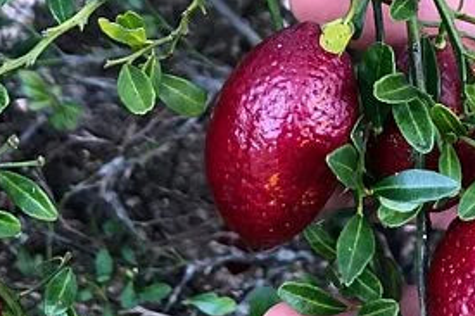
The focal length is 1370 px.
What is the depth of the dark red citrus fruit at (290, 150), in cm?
26.9
